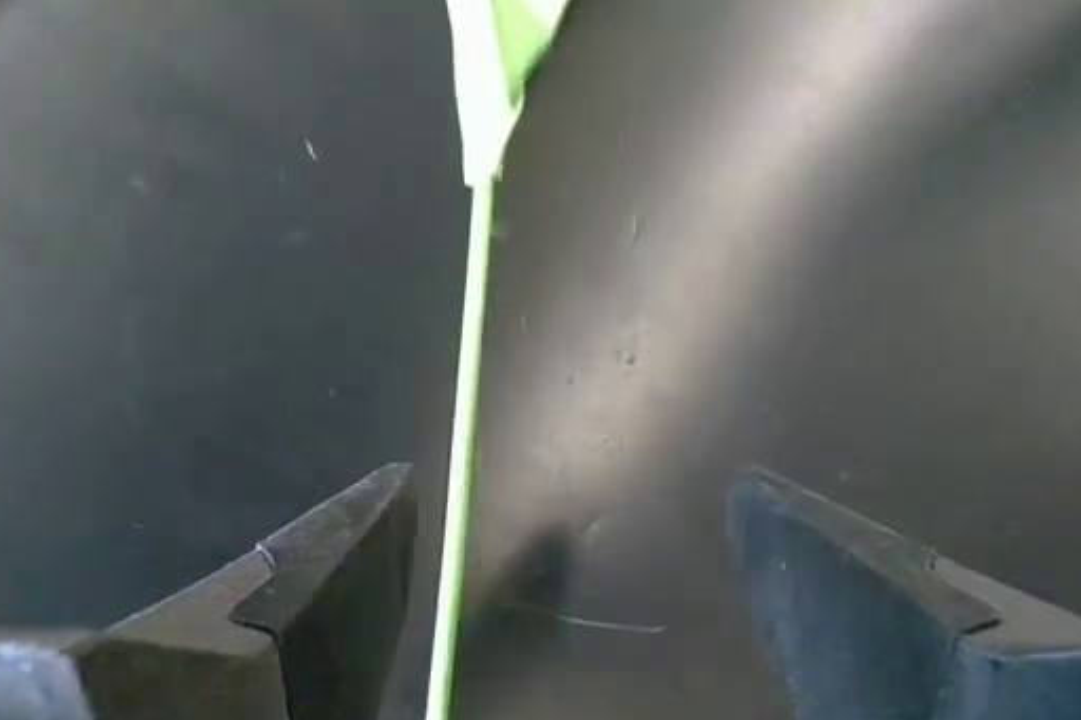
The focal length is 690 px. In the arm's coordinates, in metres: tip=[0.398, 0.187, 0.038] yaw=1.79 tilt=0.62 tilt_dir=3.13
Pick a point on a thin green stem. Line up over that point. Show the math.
Thin green stem: pixel (459, 482)
Going straight down, the gripper lands at: (536, 516)
Error right in the image ≈ -0.018 m
Error up in the image ≈ 0.007 m
Image right, in the arm's axes = (cos(yaw), sin(yaw)) = (cos(1.79), sin(1.79)) = (-0.217, 0.976)
Image up, in the arm's axes = (-sin(yaw), cos(yaw)) = (-0.976, -0.217)
Move = error right × image right + error up × image up = -0.018 × (-0.217, 0.976) + 0.007 × (-0.976, -0.217) = (-0.003, -0.019) m
Target = tip + move = (0.398, 0.187) + (-0.003, -0.019) = (0.395, 0.168) m
Distance to move = √((-0.003)² + (-0.019)²) = 0.019 m
Lined up to begin with (within 0.02 m)? 0.019 < 0.02, so yes
